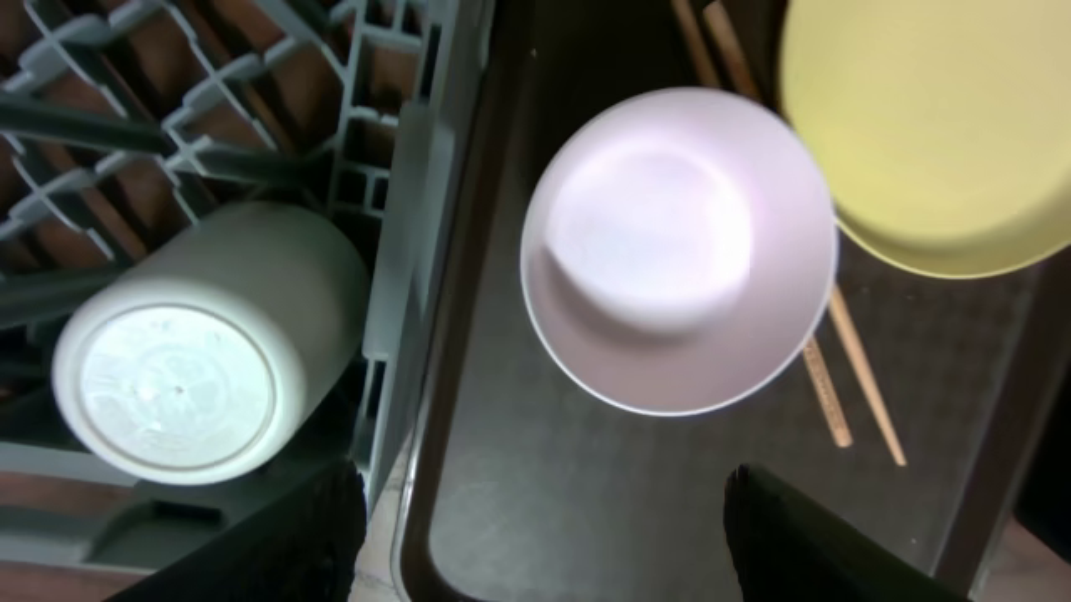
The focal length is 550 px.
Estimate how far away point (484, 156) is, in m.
0.226
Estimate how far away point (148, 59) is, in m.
0.204
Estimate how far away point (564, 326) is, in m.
0.219
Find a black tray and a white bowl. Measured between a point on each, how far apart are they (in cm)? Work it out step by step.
Black tray: pixel (563, 495), depth ≈ 25.9 cm
White bowl: pixel (678, 241), depth ≈ 24.3 cm
Difference in the image plane ≈ 13.0 cm
Depth difference = 25.9 - 24.3 = 1.6 cm
Distance = sqrt(difference in the image plane^2 + depth difference^2) = sqrt(13.0^2 + 1.6^2) = 13.1 cm
